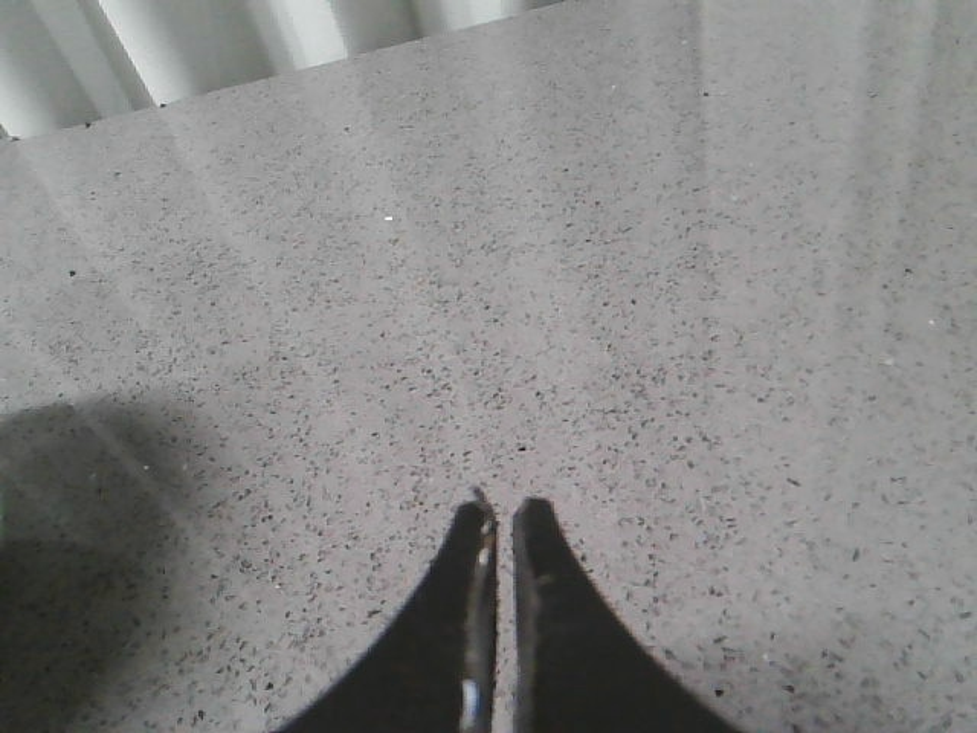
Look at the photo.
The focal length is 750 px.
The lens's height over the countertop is 8.1 inches.
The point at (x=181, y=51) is 1.3 inches above the countertop.
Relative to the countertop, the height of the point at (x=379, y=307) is 0.0 inches.
